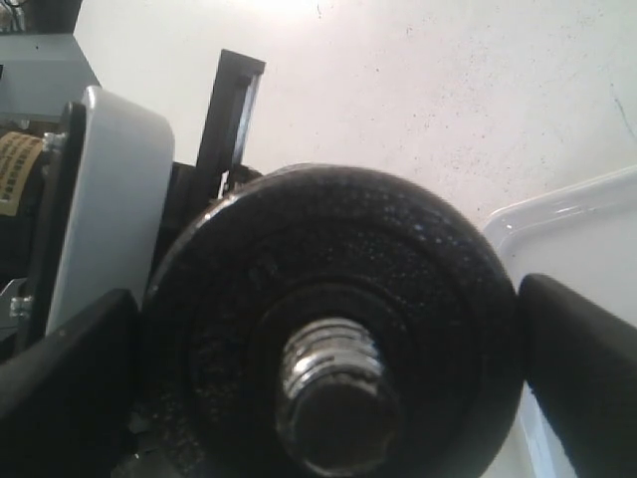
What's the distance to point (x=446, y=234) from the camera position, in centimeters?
10.1 centimeters, roughly.

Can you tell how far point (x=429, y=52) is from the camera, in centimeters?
Looks like 37.6 centimeters.

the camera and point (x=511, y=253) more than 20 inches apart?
No.

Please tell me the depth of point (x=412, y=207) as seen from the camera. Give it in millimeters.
100 millimeters from the camera.

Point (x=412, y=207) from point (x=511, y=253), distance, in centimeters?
Estimated: 24.3 centimeters.

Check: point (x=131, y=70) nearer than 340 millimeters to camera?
No.

